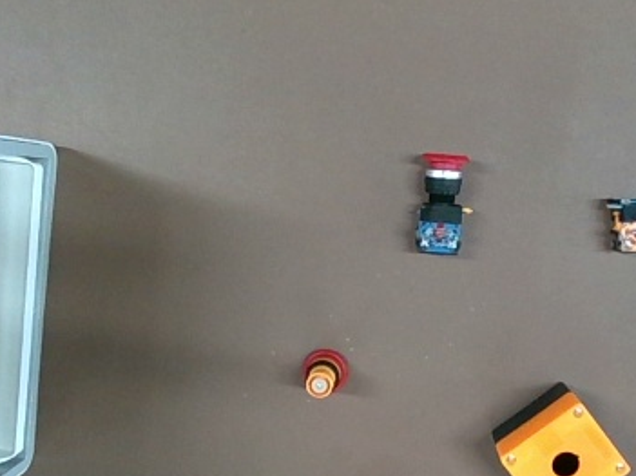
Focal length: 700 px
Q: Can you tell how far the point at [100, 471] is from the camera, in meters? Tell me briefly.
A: The point at [100, 471] is at a depth of 0.628 meters.
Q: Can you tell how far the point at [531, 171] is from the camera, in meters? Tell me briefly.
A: The point at [531, 171] is at a depth of 0.566 meters.
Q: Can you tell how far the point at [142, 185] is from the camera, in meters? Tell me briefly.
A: The point at [142, 185] is at a depth of 0.606 meters.
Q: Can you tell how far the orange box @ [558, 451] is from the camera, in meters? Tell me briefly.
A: The orange box @ [558, 451] is at a depth of 0.516 meters.
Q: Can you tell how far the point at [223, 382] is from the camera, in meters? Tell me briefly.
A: The point at [223, 382] is at a depth of 0.609 meters.
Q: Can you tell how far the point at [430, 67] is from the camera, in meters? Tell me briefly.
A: The point at [430, 67] is at a depth of 0.571 meters.
